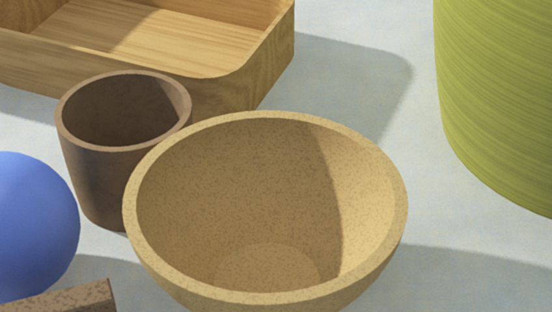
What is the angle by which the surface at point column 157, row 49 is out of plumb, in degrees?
90
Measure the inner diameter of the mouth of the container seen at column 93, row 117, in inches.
1.9
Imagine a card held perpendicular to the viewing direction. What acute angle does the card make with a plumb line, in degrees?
40
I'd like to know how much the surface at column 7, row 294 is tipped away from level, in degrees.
77
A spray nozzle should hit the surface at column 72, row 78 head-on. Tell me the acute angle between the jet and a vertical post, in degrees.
90
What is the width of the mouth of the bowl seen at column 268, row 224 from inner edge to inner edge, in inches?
3.6
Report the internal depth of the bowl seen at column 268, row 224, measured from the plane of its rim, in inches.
1.8
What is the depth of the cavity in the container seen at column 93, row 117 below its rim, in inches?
1.7
